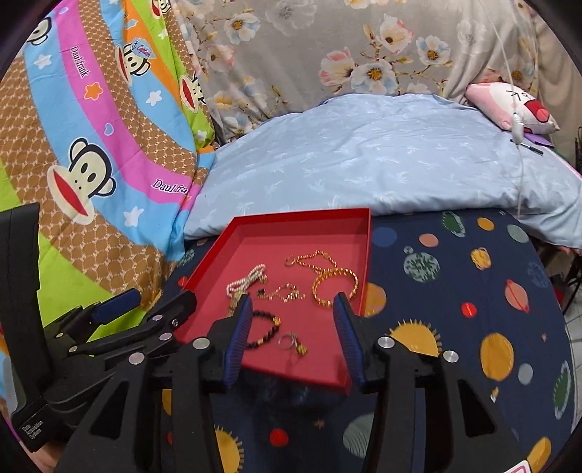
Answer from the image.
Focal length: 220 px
Q1. How far off is the shallow red tray at (214, 262) from the spot at pixel (454, 180)? (in centimeters) Roughly is fine.
A1. 45 cm

Q2. The spot at pixel (420, 210) to the spot at pixel (229, 133), how far? (in centimeters) Roughly is fine.
A2. 107 cm

Q3. What's the extra depth of the spot at pixel (229, 133) beyond the spot at pixel (425, 195)? (in centimeters) Roughly is fine.
A3. 75 cm

Q4. How far from the spot at pixel (320, 405) is the spot at pixel (425, 195)? (in centimeters) Roughly is fine.
A4. 33 cm

